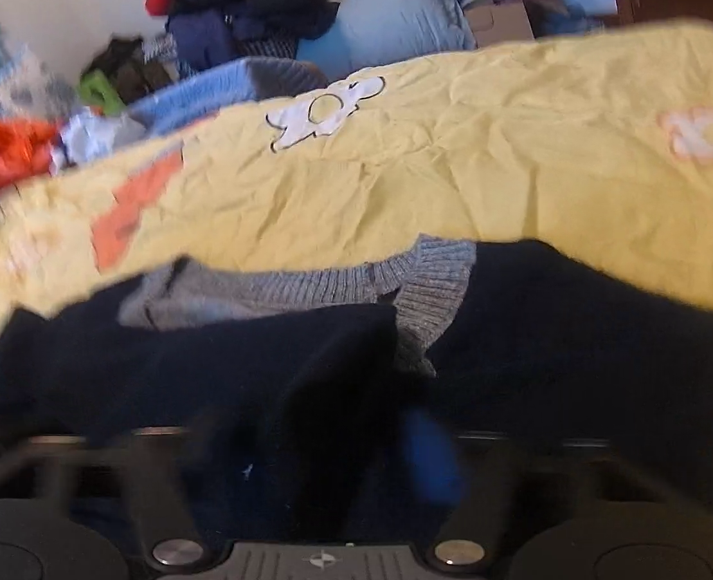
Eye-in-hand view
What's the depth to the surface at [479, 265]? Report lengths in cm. 19.0 cm or so.
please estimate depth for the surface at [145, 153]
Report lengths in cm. The surface at [145, 153] sits about 51.0 cm away.
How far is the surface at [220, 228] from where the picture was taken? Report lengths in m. Roughly 0.301 m from the viewpoint.
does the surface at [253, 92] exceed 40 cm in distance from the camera yes
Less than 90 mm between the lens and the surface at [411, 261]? no
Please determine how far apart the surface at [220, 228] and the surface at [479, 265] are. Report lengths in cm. 18.0 cm
